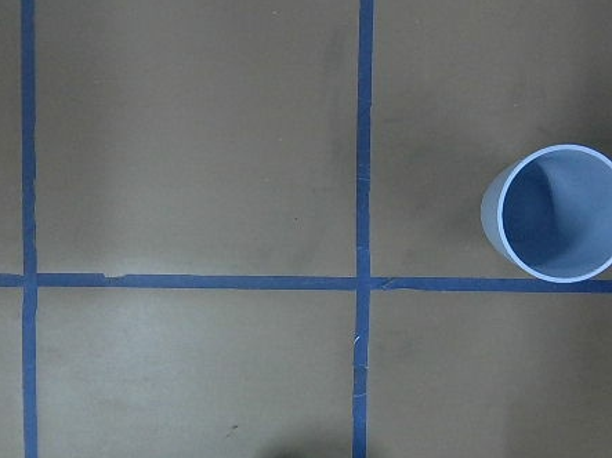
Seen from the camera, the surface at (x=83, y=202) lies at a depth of 0.486 meters.
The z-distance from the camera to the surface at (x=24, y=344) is 0.493 meters.
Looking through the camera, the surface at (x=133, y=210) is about 0.484 meters away.
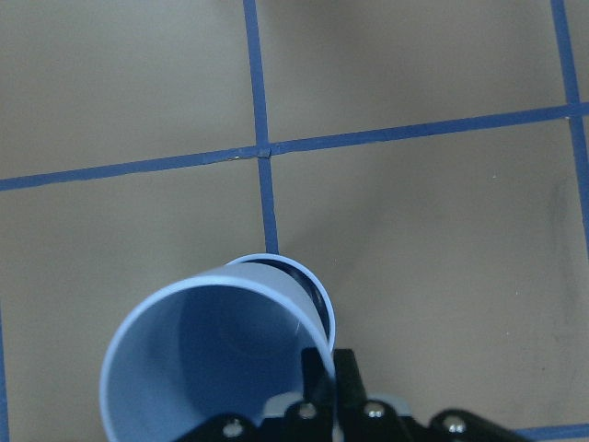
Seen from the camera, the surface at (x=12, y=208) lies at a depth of 0.365 meters.
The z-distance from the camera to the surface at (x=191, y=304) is 0.210 meters.
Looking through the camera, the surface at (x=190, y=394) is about 0.191 meters away.
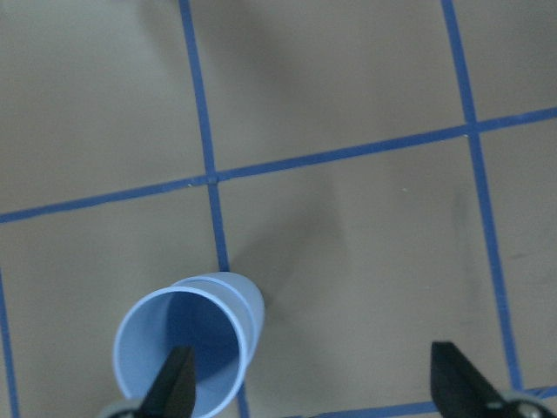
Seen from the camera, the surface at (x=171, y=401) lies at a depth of 0.117 meters.
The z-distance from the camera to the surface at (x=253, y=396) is 0.383 meters.
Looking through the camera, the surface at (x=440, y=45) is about 0.368 meters away.
